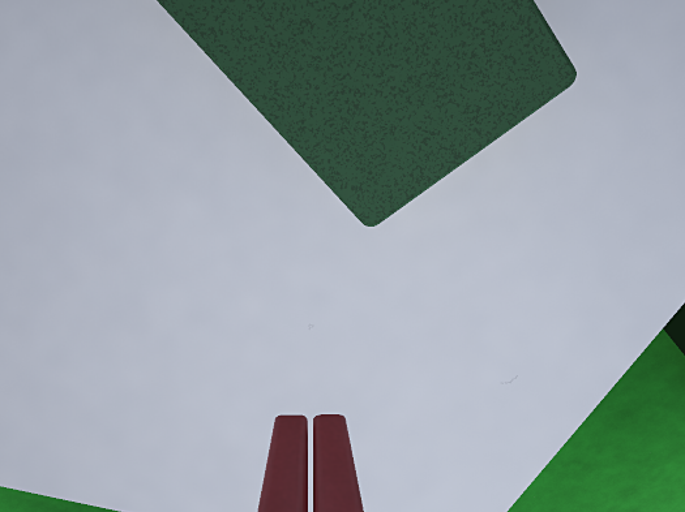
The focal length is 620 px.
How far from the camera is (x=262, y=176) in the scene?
18.2 centimetres

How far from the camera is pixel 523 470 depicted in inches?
10.14

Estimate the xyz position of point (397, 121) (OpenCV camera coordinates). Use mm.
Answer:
(13, -32, 149)

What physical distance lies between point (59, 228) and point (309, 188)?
7.8 centimetres

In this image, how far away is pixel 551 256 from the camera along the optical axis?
20.3 cm

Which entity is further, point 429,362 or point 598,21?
point 429,362

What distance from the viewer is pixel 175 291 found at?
0.661 feet

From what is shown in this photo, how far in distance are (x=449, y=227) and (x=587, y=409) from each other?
102 mm

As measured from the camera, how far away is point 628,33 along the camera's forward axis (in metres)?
0.167

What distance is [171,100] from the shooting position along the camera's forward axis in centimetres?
16.9

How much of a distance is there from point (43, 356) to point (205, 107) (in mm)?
109

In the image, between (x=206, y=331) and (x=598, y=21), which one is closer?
(x=598, y=21)

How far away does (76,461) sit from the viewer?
24.1 centimetres

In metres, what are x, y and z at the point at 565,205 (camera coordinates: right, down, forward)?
(0.069, -0.016, 0.193)

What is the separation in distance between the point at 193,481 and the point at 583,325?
0.162 metres

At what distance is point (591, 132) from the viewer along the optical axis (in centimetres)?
18.1

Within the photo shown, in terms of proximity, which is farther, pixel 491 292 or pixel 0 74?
pixel 491 292
